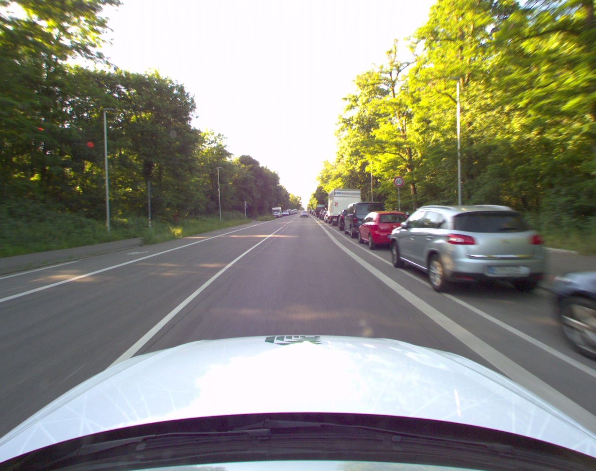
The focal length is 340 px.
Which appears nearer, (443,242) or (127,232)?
(443,242)

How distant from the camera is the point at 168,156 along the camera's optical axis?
29870 millimetres

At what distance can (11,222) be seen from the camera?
50.8 ft

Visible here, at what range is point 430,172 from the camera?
2982 cm

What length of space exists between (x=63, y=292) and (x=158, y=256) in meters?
5.49

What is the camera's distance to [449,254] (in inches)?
235

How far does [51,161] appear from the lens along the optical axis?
1928cm

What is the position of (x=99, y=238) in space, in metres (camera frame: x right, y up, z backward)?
(-11.78, -0.17, -19.69)

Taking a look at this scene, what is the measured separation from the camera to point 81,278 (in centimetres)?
868

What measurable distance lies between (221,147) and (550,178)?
50.4 meters

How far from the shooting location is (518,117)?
56.6ft

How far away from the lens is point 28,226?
662 inches

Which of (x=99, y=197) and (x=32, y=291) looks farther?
(x=99, y=197)

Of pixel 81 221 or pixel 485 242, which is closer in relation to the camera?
pixel 485 242

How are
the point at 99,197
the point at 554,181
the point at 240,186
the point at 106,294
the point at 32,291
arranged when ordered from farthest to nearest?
1. the point at 240,186
2. the point at 99,197
3. the point at 554,181
4. the point at 32,291
5. the point at 106,294

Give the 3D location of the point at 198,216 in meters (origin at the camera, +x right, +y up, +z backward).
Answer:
(-14.89, 2.96, -49.60)

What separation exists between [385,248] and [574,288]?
32.4ft

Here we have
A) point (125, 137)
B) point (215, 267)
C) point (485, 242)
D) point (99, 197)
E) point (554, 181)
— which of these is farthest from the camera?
point (125, 137)

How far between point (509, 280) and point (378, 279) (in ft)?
7.94

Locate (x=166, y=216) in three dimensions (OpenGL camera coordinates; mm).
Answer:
(-13539, 1994, -34227)

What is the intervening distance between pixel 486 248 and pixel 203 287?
5274 millimetres

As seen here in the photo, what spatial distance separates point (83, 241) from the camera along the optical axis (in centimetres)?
1806

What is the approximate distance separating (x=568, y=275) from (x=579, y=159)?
542 inches
